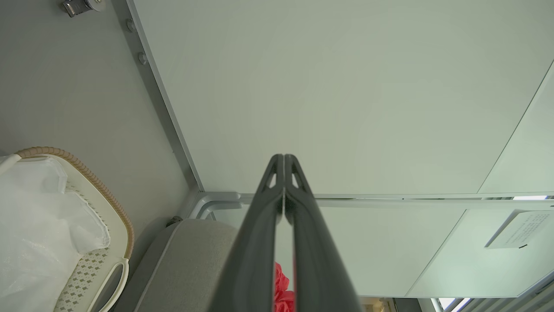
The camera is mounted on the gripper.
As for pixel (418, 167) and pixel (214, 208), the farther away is pixel (214, 208).
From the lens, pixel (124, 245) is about 17.2 inches away.
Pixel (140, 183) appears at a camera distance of 25.6 inches.
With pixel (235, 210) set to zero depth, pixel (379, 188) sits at -6.7 inches.
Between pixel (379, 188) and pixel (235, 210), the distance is 24.0 inches.
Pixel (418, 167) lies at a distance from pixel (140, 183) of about 36.0 inches.
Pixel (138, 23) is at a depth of 22.2 inches.
